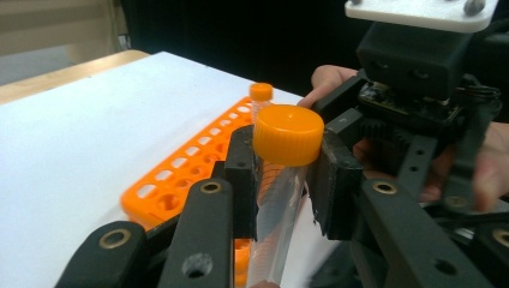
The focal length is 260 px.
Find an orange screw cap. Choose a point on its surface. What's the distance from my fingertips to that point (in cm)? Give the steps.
Where the fingertips would meet: at (278, 158), depth ≈ 11.2 cm
Orange screw cap: at (287, 137), depth ≈ 8.2 cm
Forward = object depth - fingertip depth = 8.2 - 11.2 = -3.0 cm
Right of the fingertips ≈ 0.0 cm
Down from the fingertips ≈ -0.9 cm
Total distance = √(forward² + right² + down²) = √((-3.0)² + 0.0² + (-0.9)²) = 3.1 cm
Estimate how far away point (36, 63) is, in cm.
189.9
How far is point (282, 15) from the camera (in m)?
1.02
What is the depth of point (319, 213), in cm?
9.0
